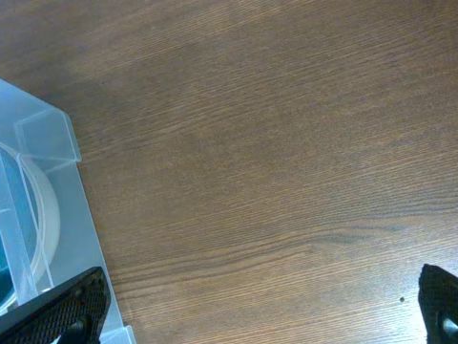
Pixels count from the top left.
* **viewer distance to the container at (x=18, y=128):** 0.301 m.
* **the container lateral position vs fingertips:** Left by 0.236 m.
